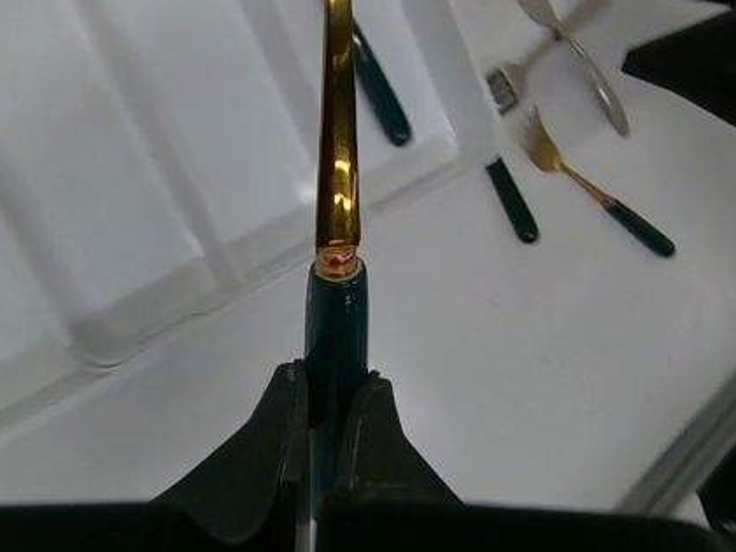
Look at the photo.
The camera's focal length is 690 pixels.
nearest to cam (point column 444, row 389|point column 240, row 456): point column 240, row 456
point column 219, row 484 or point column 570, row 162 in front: point column 219, row 484
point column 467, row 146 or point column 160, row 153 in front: point column 160, row 153
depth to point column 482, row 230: 17.9 inches
